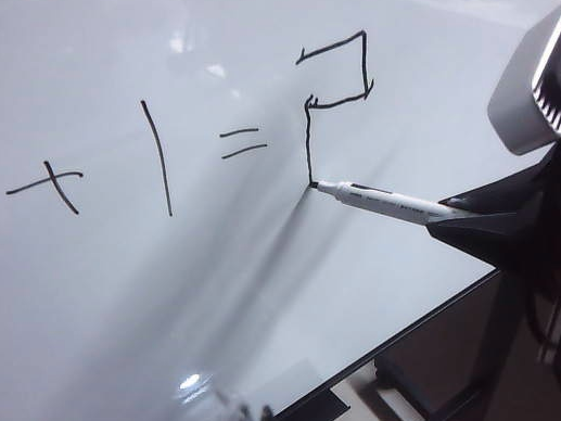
**Question:** What's the 3D distance the surface at <101, 364> to the surface at <449, 234>?
[A] 12.5 cm
[B] 22.8 cm
**Answer:** [B] 22.8 cm

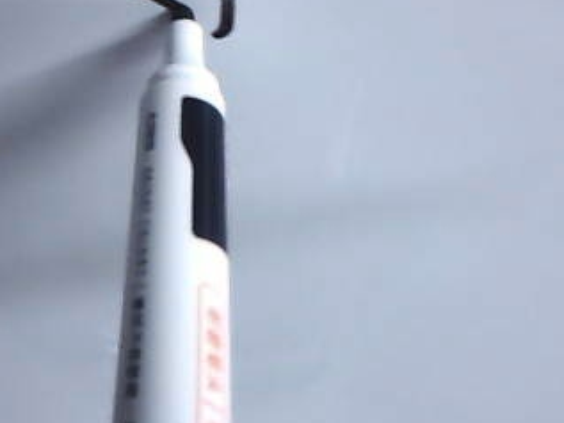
**Question:** What's the 3D distance the surface at <52, 365> to the surface at <205, 201>?
[A] 44.9 cm
[B] 27.1 cm
[C] 74.2 cm
[D] 16.4 cm
**Answer:** [D] 16.4 cm

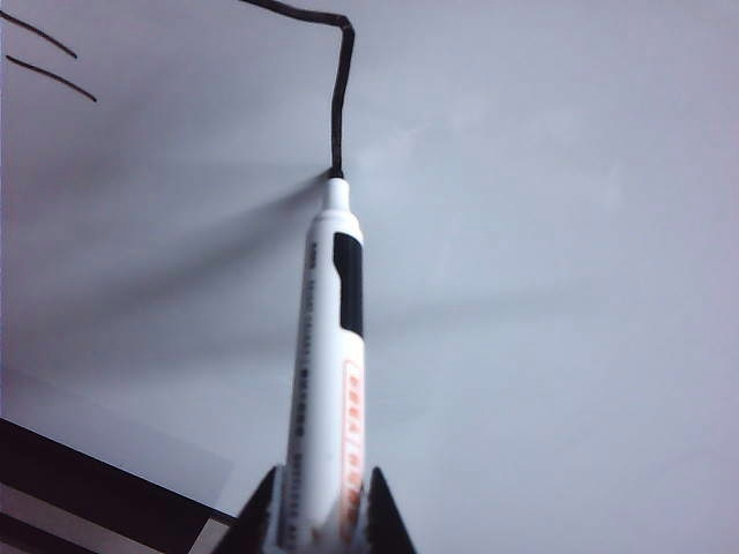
**Question:** What's the 3D distance the surface at <137, 410> to the surface at <614, 353>?
[A] 18.1 cm
[B] 25.4 cm
**Answer:** [B] 25.4 cm

